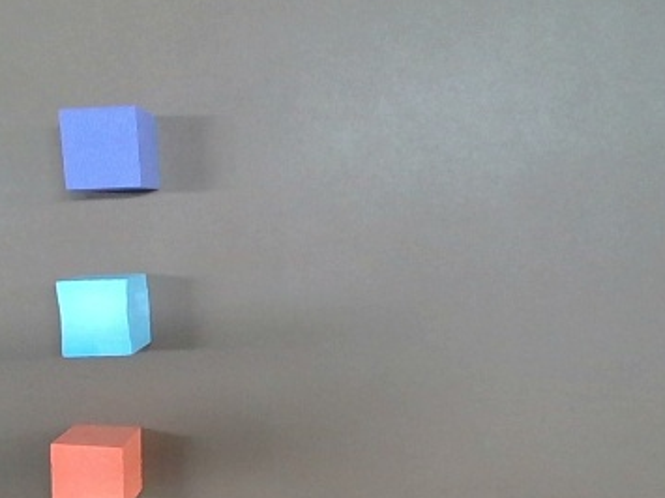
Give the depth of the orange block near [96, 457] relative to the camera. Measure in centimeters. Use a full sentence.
The orange block near [96, 457] sits 60 cm from the camera.
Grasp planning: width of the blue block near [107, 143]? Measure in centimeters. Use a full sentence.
Width-wise, the blue block near [107, 143] comes in at 7 cm.
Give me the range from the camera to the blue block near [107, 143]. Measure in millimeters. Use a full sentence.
Along the camera's viewing axis, the blue block near [107, 143] is 551 mm out.
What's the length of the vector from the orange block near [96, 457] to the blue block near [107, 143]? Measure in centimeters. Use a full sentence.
Taking depth into account, the orange block near [96, 457] and the blue block near [107, 143] are 25 cm apart.
